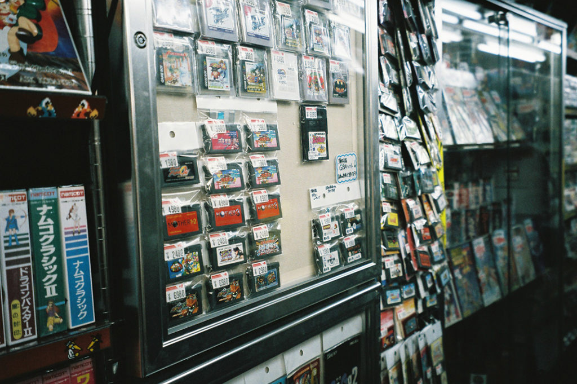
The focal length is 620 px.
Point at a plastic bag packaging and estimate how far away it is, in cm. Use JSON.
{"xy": [174, 63], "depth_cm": 79.2}
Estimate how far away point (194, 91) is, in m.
0.832
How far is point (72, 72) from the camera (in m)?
0.699
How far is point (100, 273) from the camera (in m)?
0.747
